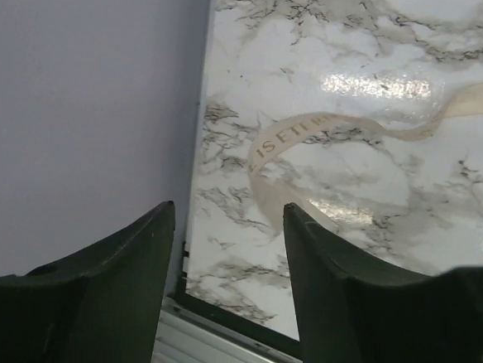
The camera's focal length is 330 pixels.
### Would tapping the cream ribbon at (x=481, y=98) from the right move it closer to the middle of the image?
yes

### To move the marble at (x=378, y=43) onto the spot of the cream ribbon at (x=481, y=98) by the shortest path, which way does it go in the image, left or right?
right

